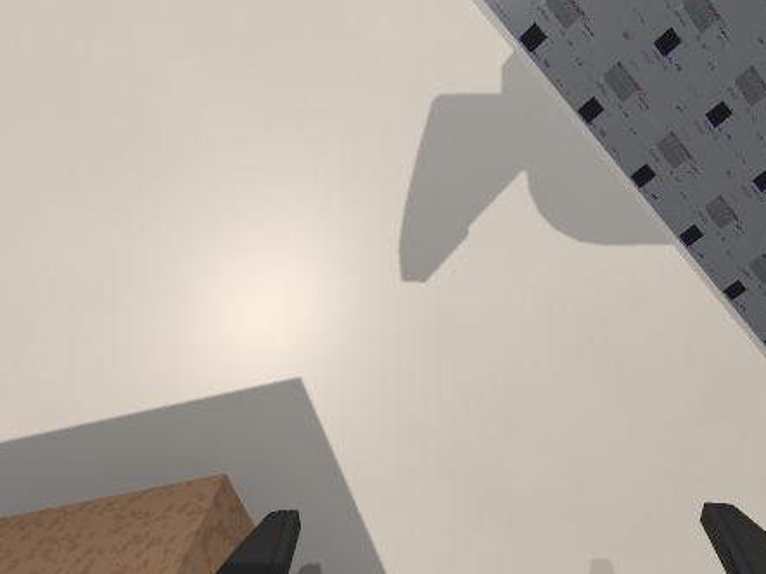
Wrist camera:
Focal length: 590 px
Along the approach direction, how far must the gripper still advance to reach the spot at pixel (315, 40)? Use a full sentence.
Answer:
Only counting the approach direction, the spot at pixel (315, 40) is forward of the fingertip plane by 0.058 m.
Determine which is closer to the fingertips between the spot at pixel (640, 522) and the spot at pixel (687, 557). Use a full sentence.
Answer:
Among the spot at pixel (640, 522) and the spot at pixel (687, 557), the end effector's fingertips are closer to the spot at pixel (640, 522).
how much up/down does the arm need to go, in the gripper's own frame, to face the spot at pixel (315, 40) straight on
Use a full sentence.
Answer:
In the gripper's frame, the spot at pixel (315, 40) sits relative to its pointing line, up or down, at 0.087 m up.
In the left-right direction, how far is the spot at pixel (315, 40) from the fingers? Use a full sentence.
Answer:
The arm's lateral step to align the jaws with the spot at pixel (315, 40) is 0.041 m left.
